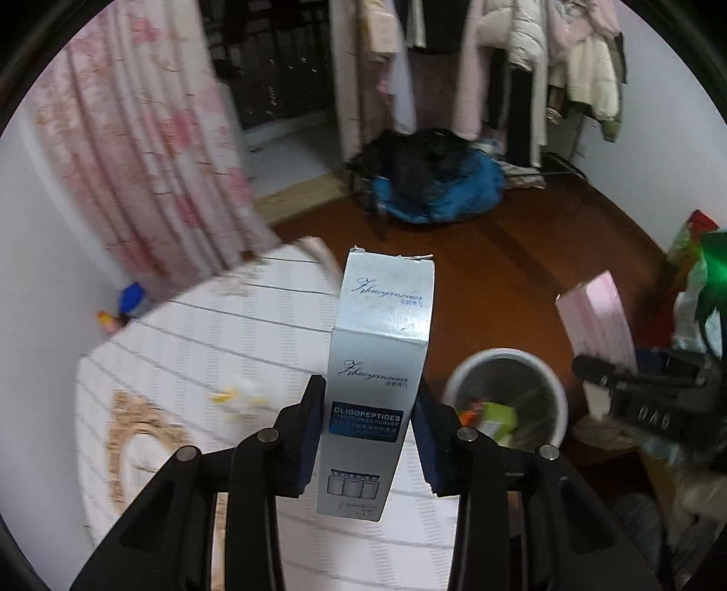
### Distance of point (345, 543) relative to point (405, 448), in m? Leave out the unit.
0.124

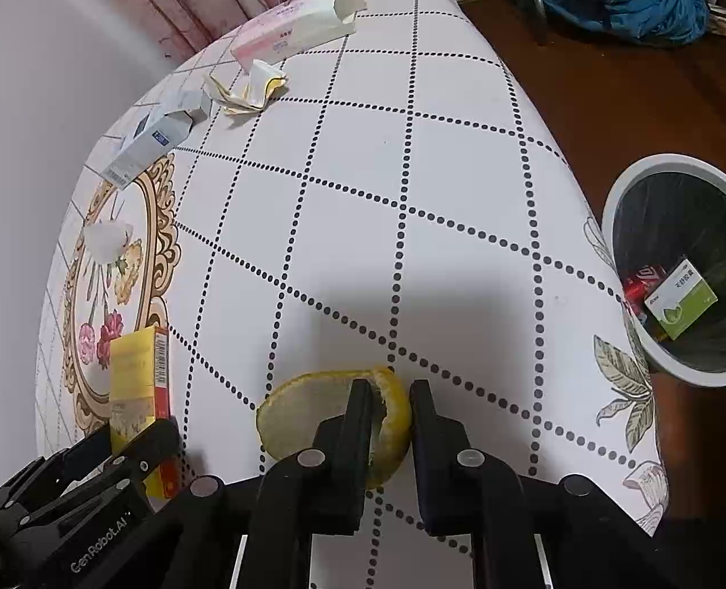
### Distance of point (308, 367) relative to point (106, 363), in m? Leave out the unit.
0.190

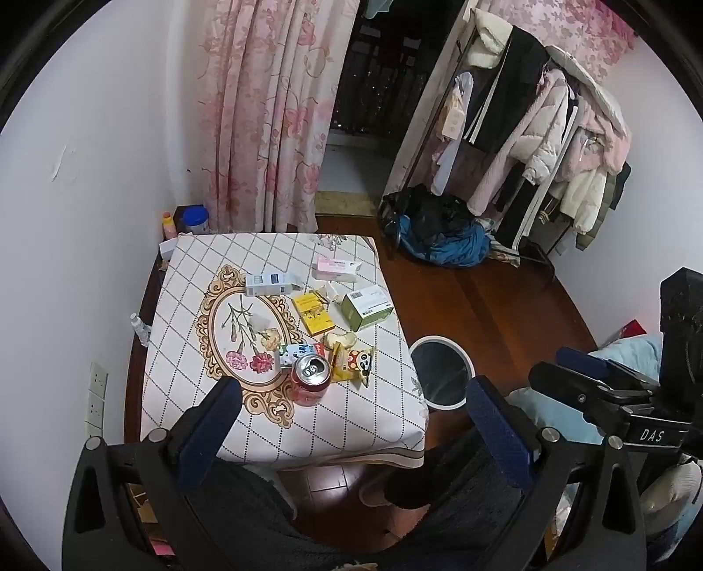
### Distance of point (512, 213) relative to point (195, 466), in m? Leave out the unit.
1.617

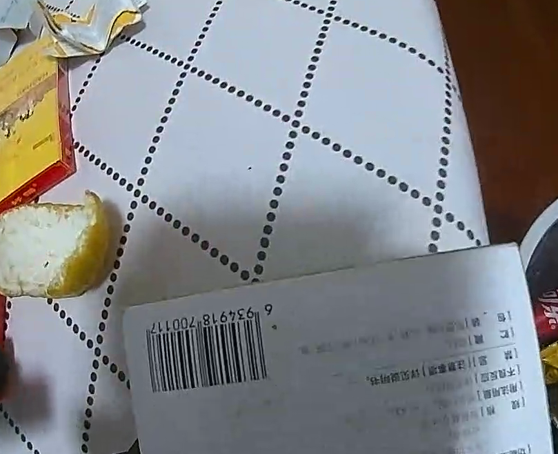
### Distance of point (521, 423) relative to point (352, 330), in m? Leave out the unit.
0.038

